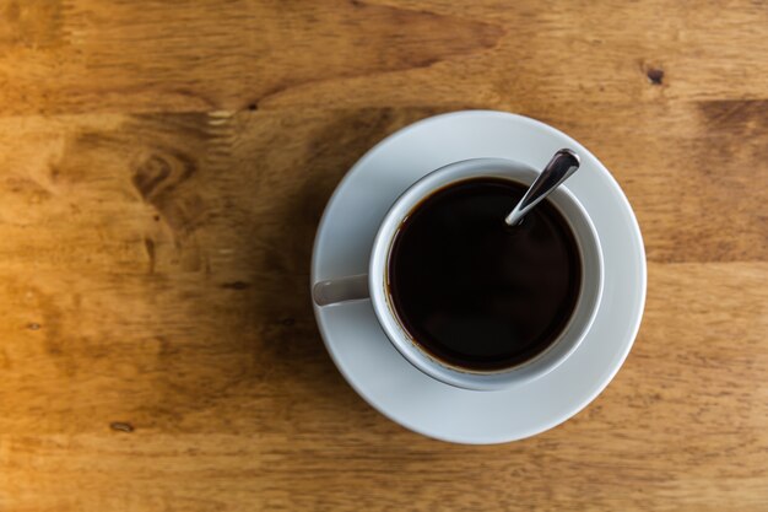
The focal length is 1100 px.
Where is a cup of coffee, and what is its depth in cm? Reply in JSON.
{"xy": [480, 276], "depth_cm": 46.5}
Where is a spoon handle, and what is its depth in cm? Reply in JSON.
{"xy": [545, 183], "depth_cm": 43.0}
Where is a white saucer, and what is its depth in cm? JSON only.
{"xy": [376, 346], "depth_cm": 47.5}
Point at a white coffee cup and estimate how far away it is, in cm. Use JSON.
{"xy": [391, 318], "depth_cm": 45.0}
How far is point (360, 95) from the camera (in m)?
0.507
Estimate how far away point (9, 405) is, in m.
0.514
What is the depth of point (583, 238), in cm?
44.7
